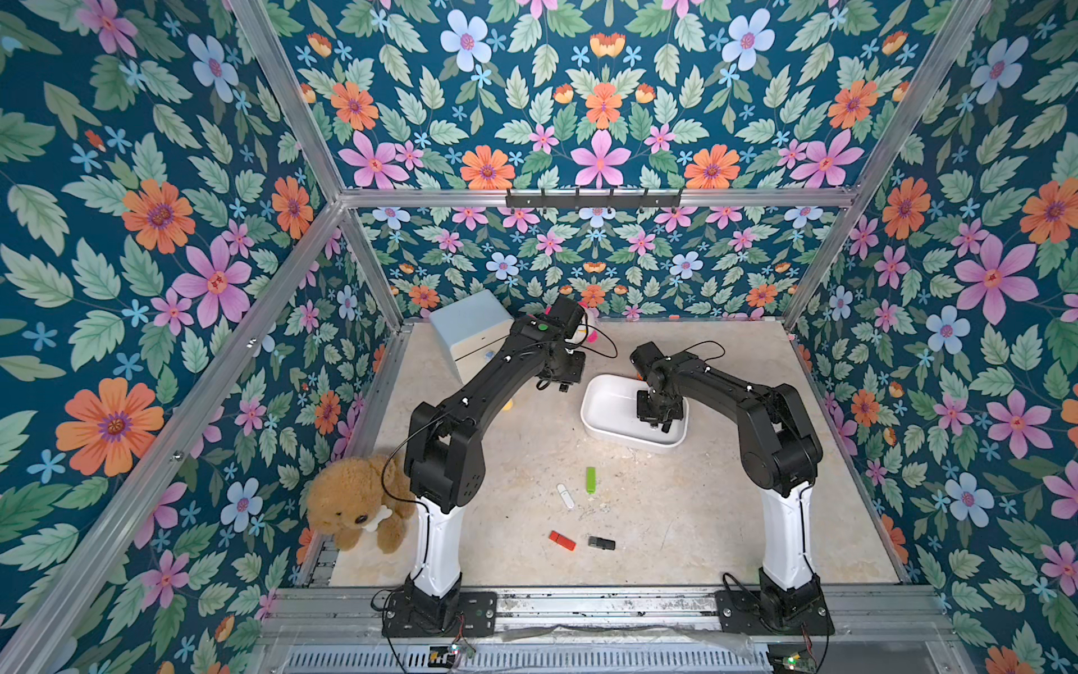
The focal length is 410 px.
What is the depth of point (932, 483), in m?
0.789
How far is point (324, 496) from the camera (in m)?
0.691
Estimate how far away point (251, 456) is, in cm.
73.4
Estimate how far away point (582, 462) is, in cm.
94.6
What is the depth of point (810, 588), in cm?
65.0
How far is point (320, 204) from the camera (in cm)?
91.6
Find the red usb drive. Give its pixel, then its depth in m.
(566, 542), 0.831 m
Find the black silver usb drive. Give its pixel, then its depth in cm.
(597, 542), 83.1 cm
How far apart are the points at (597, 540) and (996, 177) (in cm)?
93.0
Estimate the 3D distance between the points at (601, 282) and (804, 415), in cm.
70.4
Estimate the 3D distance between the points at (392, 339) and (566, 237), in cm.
61.5
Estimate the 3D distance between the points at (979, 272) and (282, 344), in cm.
126.5
